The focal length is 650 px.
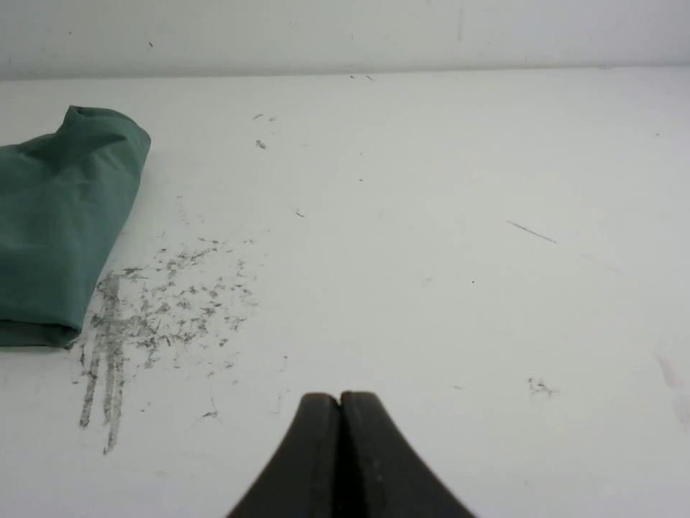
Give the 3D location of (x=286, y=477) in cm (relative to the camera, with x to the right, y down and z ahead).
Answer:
(-0.8, 2.8, 8.4)

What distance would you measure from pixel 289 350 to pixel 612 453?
0.528ft

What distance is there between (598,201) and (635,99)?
0.228 meters

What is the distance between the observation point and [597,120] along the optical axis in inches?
24.25

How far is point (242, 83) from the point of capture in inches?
27.58

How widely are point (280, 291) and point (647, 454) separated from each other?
208 mm

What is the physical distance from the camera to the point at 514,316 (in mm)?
373

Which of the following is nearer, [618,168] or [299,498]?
[299,498]

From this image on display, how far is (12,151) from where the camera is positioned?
0.477m

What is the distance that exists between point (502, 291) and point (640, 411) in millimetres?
105

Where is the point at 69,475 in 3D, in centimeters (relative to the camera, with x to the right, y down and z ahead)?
(-11.8, 9.3, 27.5)

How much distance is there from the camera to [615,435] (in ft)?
0.991

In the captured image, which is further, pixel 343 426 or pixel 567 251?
pixel 567 251

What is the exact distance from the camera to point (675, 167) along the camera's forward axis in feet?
1.760

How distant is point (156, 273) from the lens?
40.2cm

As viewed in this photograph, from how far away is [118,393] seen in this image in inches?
12.41

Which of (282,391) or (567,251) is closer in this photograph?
(282,391)

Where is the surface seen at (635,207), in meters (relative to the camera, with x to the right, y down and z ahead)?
(0.209, -0.037, 0.481)

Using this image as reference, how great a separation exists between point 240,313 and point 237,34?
456 mm

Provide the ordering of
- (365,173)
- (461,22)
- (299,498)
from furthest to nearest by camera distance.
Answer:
(461,22)
(365,173)
(299,498)

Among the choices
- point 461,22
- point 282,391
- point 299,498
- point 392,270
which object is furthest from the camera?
point 461,22

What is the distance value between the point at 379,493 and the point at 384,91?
2.086 ft

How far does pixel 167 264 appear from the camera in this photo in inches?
16.14
